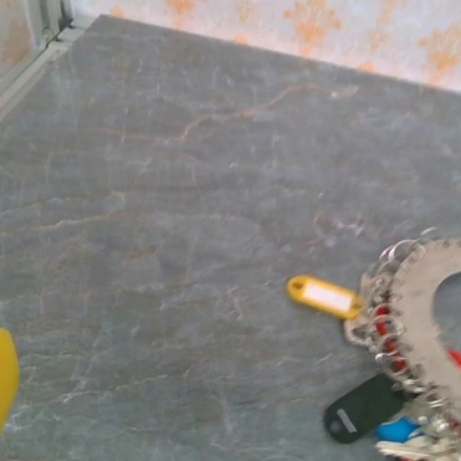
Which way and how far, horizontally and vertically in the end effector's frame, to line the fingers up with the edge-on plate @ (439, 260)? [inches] 5.0 in right / 5.2 in down
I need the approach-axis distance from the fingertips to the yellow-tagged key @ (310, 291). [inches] 7.1 in
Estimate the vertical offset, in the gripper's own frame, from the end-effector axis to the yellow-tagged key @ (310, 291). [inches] 5.3 in down
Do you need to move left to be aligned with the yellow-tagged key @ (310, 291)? no
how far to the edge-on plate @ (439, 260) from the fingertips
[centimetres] 28.1 cm
